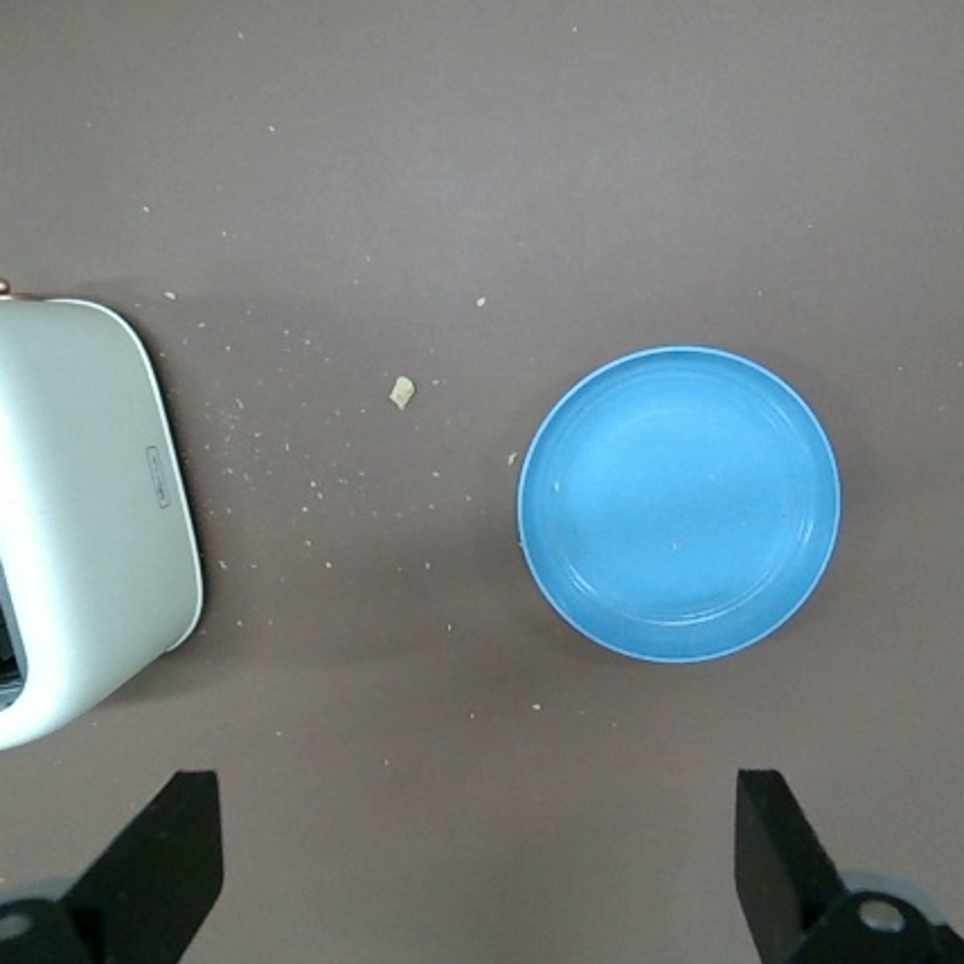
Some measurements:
gripper-frame up/down to the toaster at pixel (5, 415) (m):
up 0.061
gripper-frame up/down to the blue plate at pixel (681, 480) (m):
up 0.014
gripper lateral delta to the toaster (m):
left 0.235
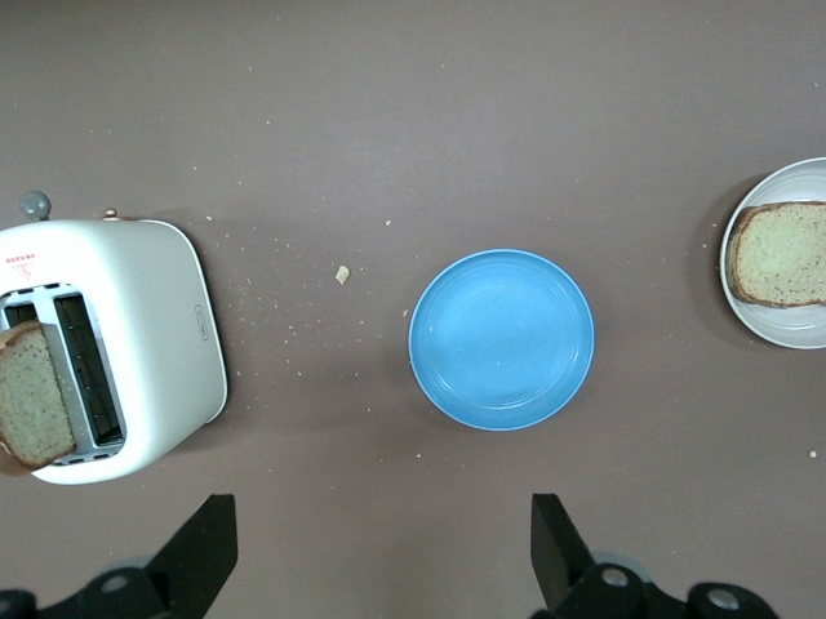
gripper-frame up/down to the toaster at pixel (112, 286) (m):
up 0.064
gripper lateral delta to the toaster (m):
left 0.233
